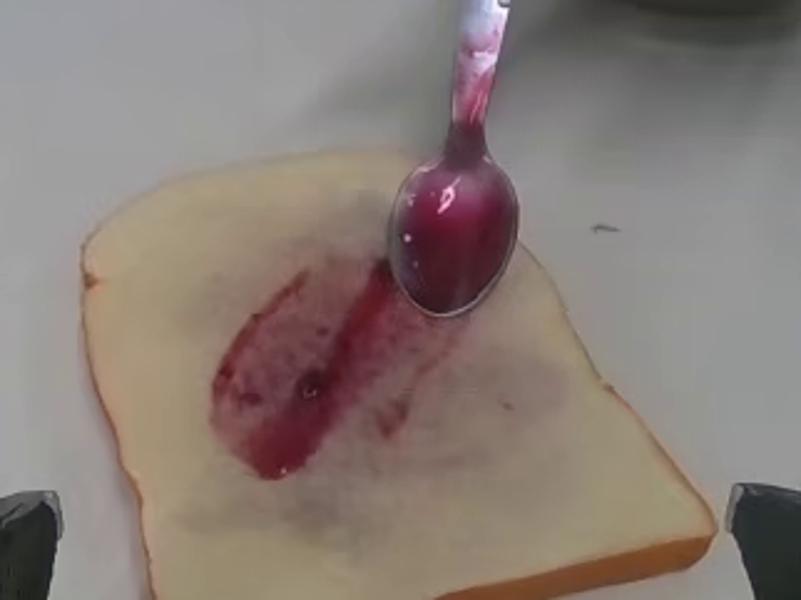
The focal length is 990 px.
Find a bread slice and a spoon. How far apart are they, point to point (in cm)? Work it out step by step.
Bread slice: at (364, 474), depth: about 19.3 cm
Spoon: at (453, 217), depth: about 20.6 cm
Gap in the image plane: about 5.7 cm
Depth gap = 20.6 - 19.3 = 1.3 cm
Distance = sqrt(gap in the image plane^2 + depth gap^2) = sqrt(5.7^2 + 1.3^2) = 5.8 cm
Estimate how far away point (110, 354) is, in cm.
21.5
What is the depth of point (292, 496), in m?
0.190
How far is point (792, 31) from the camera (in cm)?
32.8
